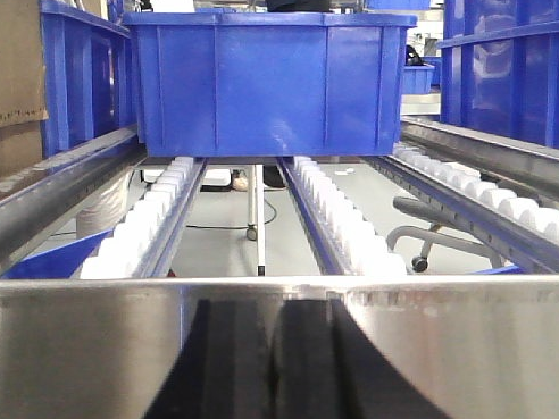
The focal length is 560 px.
Tell me the distance from the camera to the spot at pixel (324, 343).
(1) 22.2 centimetres (2) 9.9 centimetres (3) 33.1 centimetres (4) 14.8 centimetres
Answer:
(2) 9.9 centimetres
What distance separates the spot at pixel (83, 363) from the camera?
(1) 20.7 centimetres (2) 34.4 centimetres (3) 95.0 centimetres (4) 57.1 centimetres
Answer:
(1) 20.7 centimetres
Work out how far the spot at pixel (214, 167) is from the camera's viewpoint.
(1) 36.7 centimetres (2) 172.6 centimetres (3) 374.3 centimetres (4) 79.6 centimetres
Answer:
(4) 79.6 centimetres
Estimate the camera's range to the spot at pixel (130, 269).
(1) 22.8 centimetres (2) 33.0 centimetres (3) 15.8 centimetres (4) 10.9 centimetres
Answer:
(2) 33.0 centimetres
Say the depth of the spot at pixel (388, 292).
(1) 45.7 centimetres (2) 10.3 centimetres (3) 96.1 centimetres (4) 21.7 centimetres
Answer:
(4) 21.7 centimetres
The spot at pixel (466, 353) is how far from the spot at pixel (214, 167)?
(1) 61.4 centimetres (2) 33.4 centimetres
Answer:
(1) 61.4 centimetres
Of the spot at pixel (519, 45) and the spot at pixel (466, 353), which has the smaller depth?
(1) the spot at pixel (519, 45) (2) the spot at pixel (466, 353)
Answer:
(2) the spot at pixel (466, 353)
